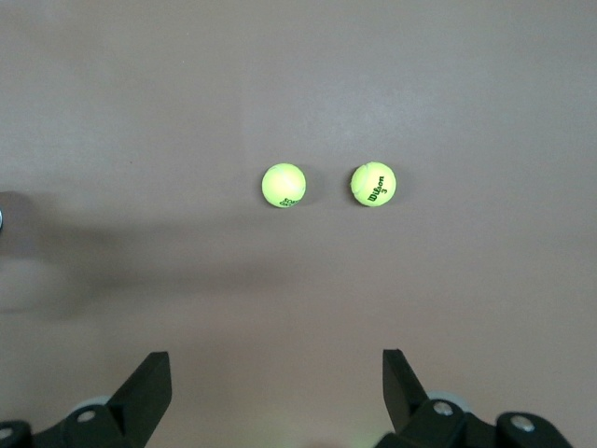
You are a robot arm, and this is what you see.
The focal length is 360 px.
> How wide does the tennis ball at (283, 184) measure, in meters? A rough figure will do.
About 0.06 m.
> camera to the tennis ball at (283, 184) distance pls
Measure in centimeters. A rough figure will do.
Roughly 53 cm from the viewpoint.
